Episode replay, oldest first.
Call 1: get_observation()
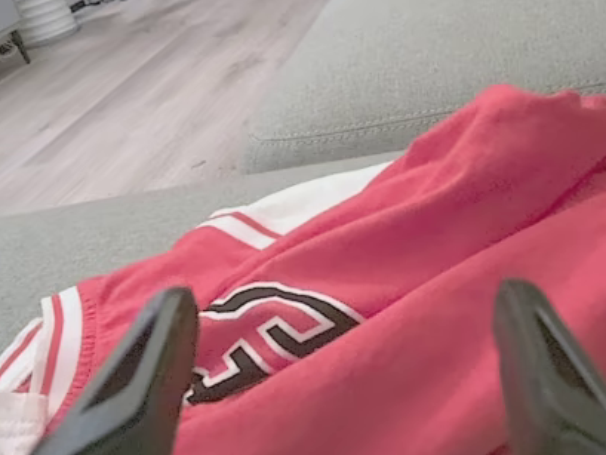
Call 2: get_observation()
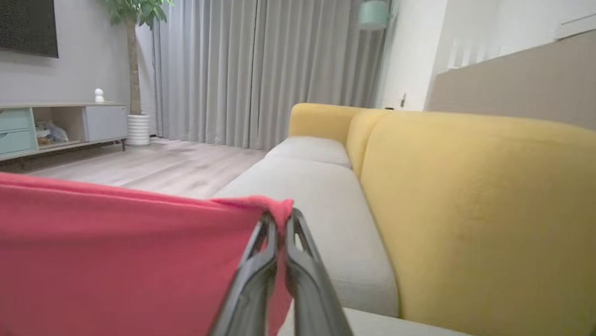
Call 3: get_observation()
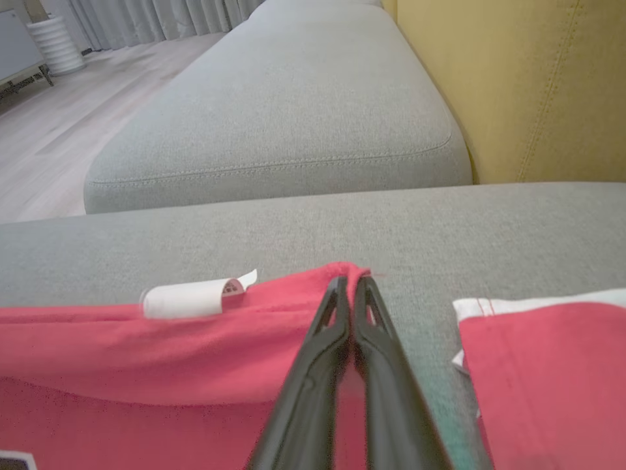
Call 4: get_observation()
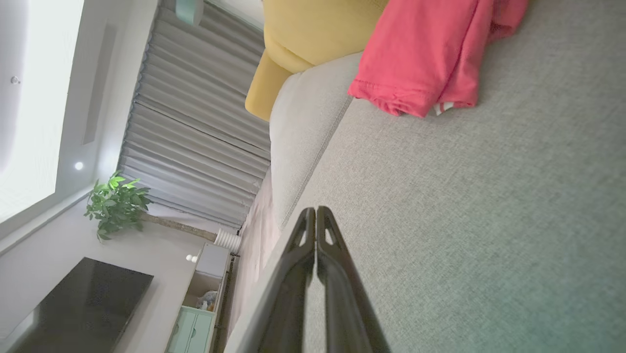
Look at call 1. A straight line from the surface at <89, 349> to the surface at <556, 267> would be 18 cm long.
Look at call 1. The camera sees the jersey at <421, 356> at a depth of 19 cm.
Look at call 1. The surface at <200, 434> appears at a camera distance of 18 cm.
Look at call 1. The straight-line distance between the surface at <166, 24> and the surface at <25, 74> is 58 cm.
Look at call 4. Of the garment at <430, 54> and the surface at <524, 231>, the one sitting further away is the garment at <430, 54>.
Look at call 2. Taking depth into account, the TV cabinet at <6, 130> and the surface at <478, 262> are 262 cm apart.
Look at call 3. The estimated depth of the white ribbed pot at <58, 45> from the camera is 264 cm.
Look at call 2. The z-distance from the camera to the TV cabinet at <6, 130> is 168 cm.
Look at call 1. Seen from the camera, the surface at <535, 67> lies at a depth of 54 cm.
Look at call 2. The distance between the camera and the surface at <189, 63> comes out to 365 cm.
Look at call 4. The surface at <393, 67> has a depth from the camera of 21 cm.
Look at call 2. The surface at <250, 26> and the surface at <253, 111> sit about 100 cm from each other.
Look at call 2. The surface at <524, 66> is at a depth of 85 cm.
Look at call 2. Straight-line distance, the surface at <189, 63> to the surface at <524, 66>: 367 cm.
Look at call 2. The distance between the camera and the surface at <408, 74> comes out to 209 cm.
